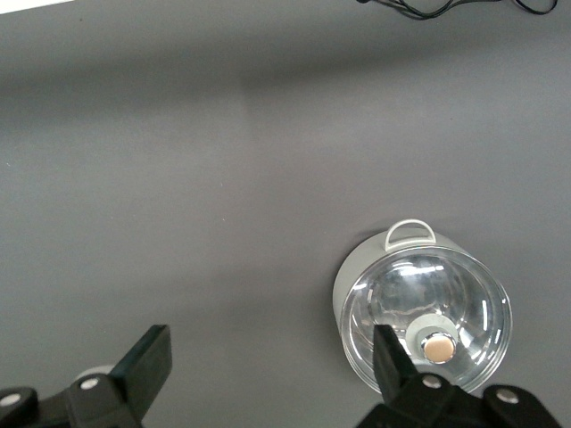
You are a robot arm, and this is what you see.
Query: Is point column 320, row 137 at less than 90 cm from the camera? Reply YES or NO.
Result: YES
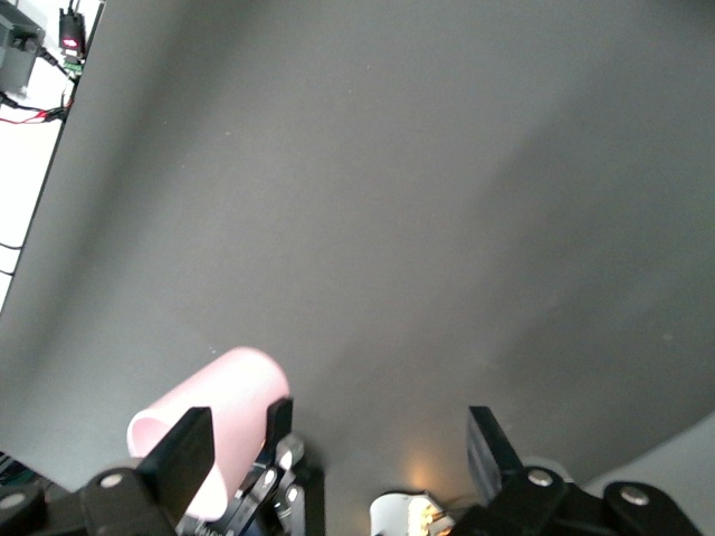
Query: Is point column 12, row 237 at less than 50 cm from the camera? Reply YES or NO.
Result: NO
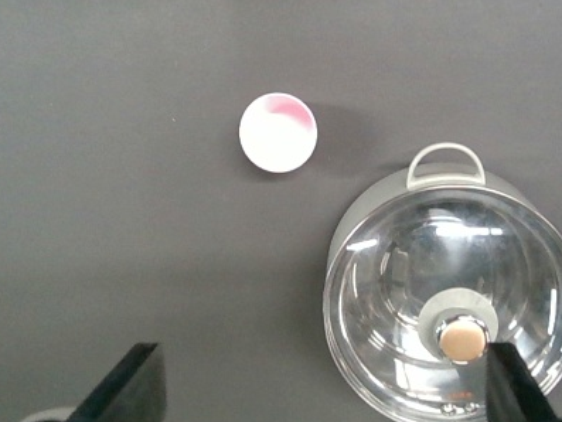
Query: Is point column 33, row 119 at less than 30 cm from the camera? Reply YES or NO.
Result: NO
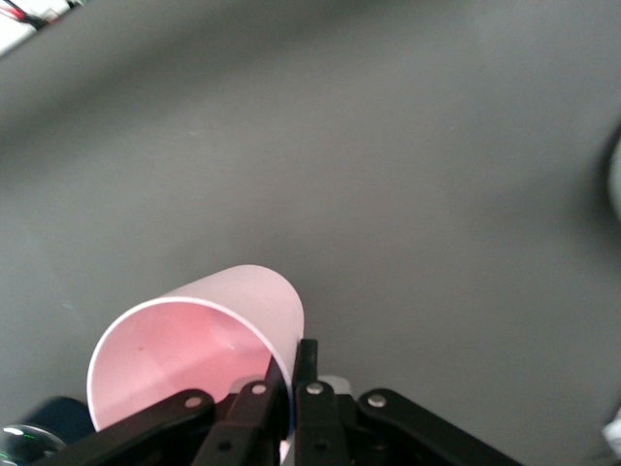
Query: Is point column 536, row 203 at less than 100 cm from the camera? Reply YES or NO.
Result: YES
